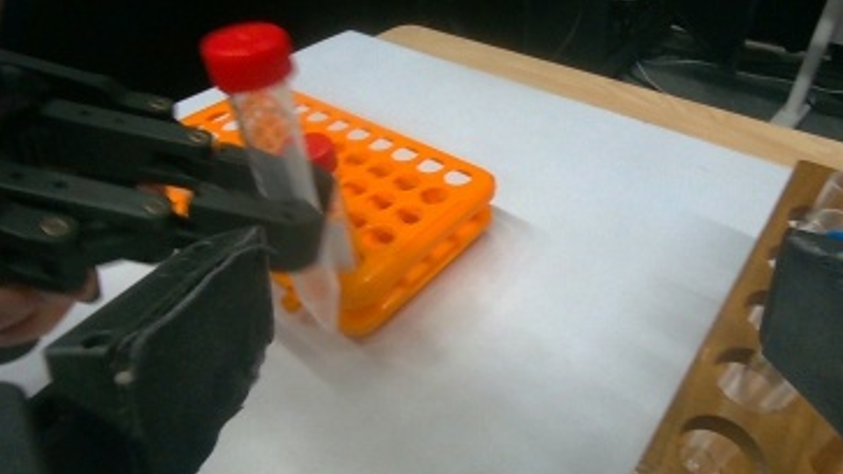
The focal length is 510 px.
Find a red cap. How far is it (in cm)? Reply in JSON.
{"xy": [245, 49], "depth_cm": 12.3}
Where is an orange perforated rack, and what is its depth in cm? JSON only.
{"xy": [419, 194], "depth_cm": 29.7}
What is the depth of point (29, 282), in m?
0.129
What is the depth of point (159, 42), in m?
0.998
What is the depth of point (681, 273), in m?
0.302
